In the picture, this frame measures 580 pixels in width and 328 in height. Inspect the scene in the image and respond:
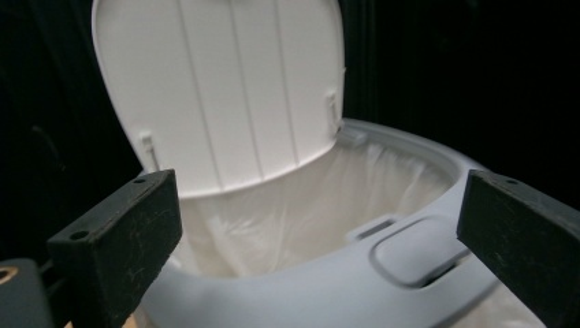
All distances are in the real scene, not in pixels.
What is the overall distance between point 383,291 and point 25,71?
5.351ft

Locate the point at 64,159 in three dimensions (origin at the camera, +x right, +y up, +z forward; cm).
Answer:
(-106.1, 2.7, 138.5)

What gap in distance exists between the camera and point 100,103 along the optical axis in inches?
68.09

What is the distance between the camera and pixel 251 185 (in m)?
0.23

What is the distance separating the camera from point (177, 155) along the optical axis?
0.649 ft

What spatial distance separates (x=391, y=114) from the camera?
1.60m

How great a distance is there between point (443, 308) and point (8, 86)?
56.40 inches

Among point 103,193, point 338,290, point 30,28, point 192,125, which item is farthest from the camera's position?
point 103,193

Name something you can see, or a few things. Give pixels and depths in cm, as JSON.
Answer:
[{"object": "push-button latch", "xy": [411, 249], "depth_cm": 10.7}]

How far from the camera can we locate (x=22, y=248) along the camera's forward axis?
1.14 metres

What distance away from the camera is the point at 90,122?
5.702ft

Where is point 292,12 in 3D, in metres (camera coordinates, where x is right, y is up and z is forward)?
(0.001, 0.109, 0.213)

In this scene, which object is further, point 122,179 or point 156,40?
point 122,179

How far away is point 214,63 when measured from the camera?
197 millimetres

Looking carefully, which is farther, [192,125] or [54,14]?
[54,14]

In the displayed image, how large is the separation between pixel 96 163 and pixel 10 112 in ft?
2.69

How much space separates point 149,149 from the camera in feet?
0.61

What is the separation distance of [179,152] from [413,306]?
164 millimetres
